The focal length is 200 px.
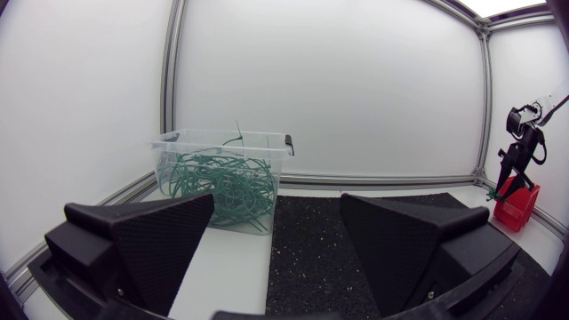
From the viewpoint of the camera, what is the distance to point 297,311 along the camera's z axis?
0.18 metres

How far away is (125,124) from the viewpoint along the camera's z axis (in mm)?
414

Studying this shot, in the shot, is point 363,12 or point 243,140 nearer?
point 243,140

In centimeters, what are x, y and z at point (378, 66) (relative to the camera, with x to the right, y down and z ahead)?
(33.5, -25.9, 56.7)

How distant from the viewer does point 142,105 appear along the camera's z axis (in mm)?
480

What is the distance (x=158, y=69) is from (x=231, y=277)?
0.60 metres

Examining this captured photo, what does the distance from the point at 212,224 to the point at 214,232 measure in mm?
17

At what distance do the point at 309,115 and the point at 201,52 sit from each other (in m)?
0.41

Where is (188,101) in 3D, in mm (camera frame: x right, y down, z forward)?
(-291, -143, 612)

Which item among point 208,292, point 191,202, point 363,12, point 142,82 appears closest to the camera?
point 191,202

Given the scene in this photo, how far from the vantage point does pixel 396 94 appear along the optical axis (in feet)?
1.91

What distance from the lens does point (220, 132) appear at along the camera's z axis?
1.594ft

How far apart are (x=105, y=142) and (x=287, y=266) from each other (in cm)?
45.8

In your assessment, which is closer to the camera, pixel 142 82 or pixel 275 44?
pixel 142 82

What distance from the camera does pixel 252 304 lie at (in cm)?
19.8

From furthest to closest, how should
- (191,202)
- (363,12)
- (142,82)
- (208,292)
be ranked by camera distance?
(363,12), (142,82), (208,292), (191,202)

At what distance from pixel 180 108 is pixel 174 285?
646mm

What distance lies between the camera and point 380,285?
0.06m

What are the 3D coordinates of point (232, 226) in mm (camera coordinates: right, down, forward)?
(-85, 158, 364)

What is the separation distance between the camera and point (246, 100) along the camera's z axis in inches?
23.88

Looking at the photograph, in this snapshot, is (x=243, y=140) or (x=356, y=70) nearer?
(x=243, y=140)

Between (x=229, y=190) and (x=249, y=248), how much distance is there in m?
0.11

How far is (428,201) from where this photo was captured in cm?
46.3
